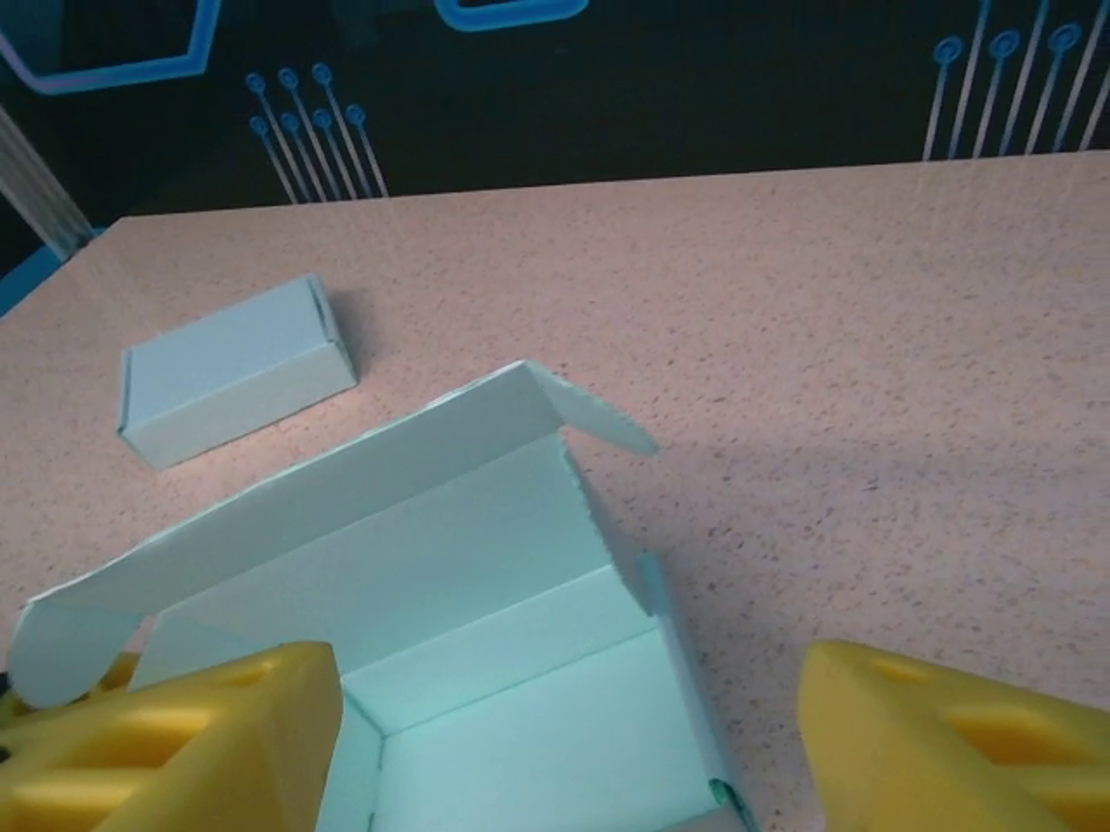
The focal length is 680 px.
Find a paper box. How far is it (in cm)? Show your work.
Pixel: (248, 364)
Edges: (120, 419), (336, 328)
Apparent span = sqrt((336 - 120)^2 + (419 - 328)^2) = 234 px
Actual span: about 15.3 cm
Depth = focal length * actual span / apparent span = 680 * 15.3 / 234 = 44.5 cm
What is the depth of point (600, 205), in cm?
60.5
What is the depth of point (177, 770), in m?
0.060
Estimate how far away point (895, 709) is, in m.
0.069
